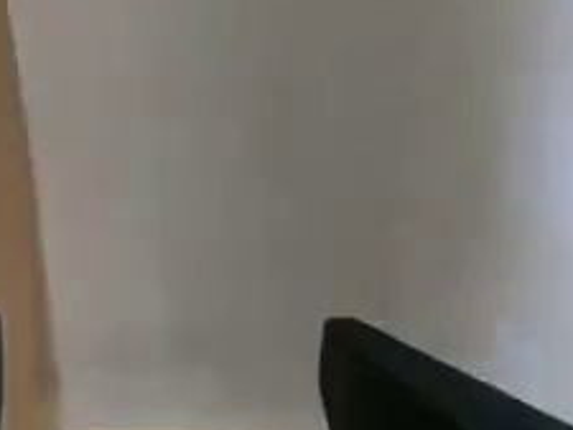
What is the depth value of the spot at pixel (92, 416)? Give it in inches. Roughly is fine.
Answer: approx. 7 inches
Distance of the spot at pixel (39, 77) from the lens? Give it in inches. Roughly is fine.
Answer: approx. 7 inches
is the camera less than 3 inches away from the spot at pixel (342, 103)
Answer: no
